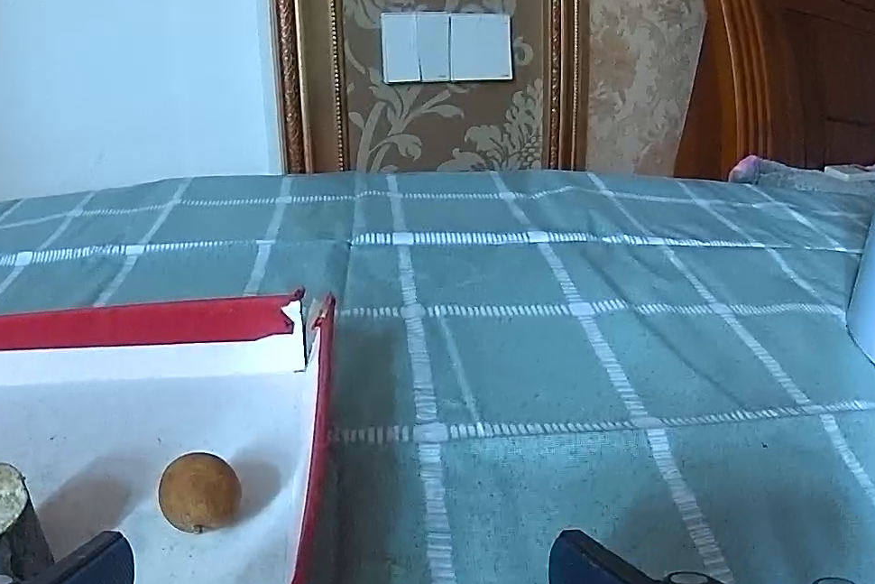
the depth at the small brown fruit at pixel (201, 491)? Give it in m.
0.202 m.
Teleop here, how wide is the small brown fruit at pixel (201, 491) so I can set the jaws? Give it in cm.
2.6 cm.
